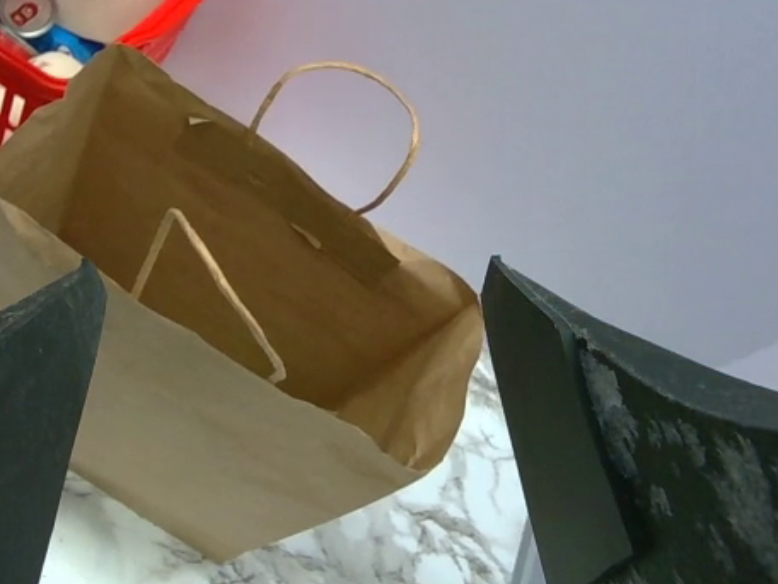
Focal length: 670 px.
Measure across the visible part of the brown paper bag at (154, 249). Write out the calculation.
True size: about 26.3 cm
Opposite edges: (33, 116), (380, 497)
Size in the image = sqrt((380 - 33)^2 + (497 - 116)^2) = 515 px
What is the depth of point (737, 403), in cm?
7.4
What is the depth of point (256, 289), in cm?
48.0
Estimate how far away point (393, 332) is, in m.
0.45
